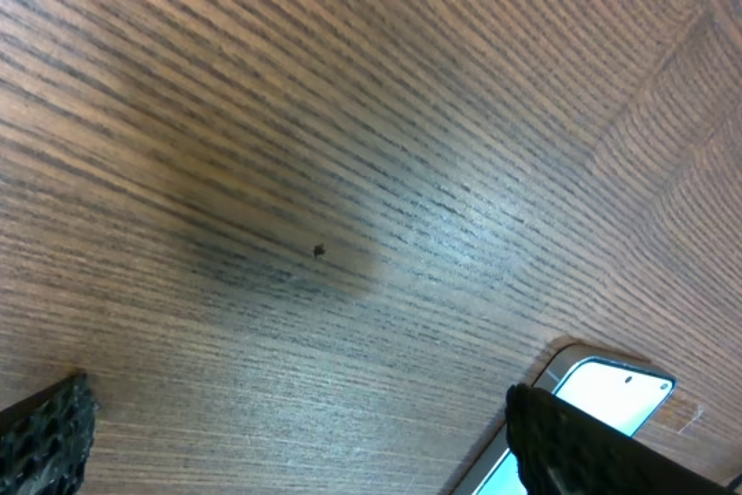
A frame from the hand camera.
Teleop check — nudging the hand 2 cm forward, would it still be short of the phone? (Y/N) Y.
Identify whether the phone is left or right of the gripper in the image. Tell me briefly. Hmm, right.
